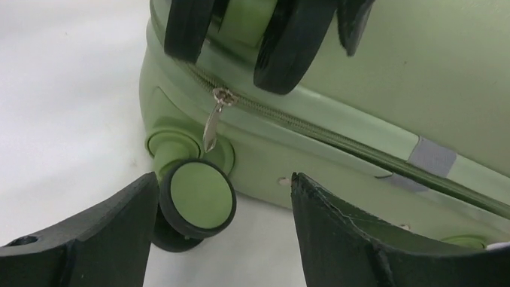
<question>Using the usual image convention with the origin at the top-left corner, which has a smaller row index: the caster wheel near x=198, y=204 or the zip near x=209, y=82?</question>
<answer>the zip</answer>
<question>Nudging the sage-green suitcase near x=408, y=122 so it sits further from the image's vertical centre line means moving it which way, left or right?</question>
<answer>right</answer>
